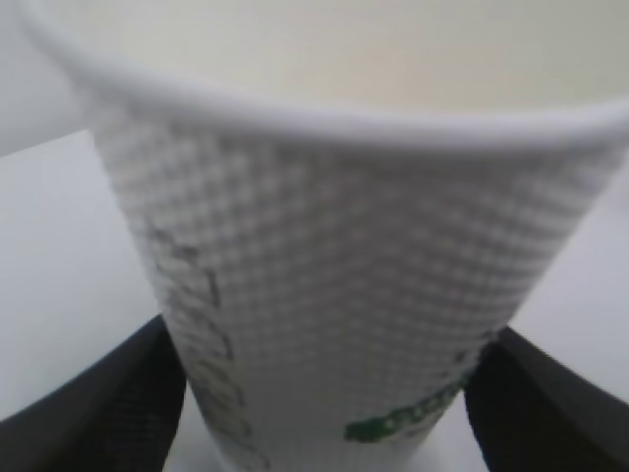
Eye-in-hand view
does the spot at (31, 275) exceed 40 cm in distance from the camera No
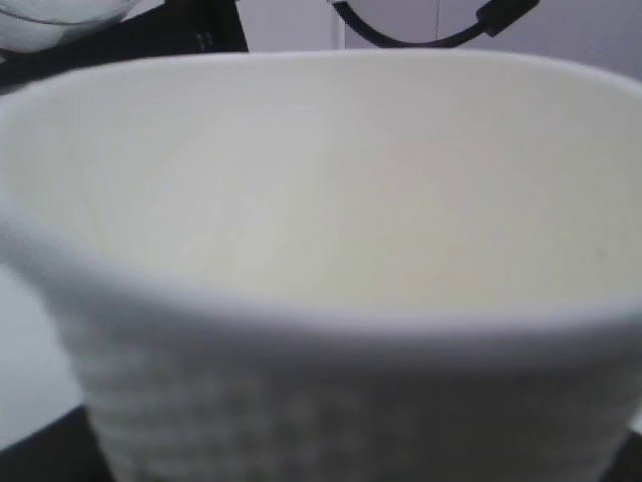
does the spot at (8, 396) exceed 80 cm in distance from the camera No
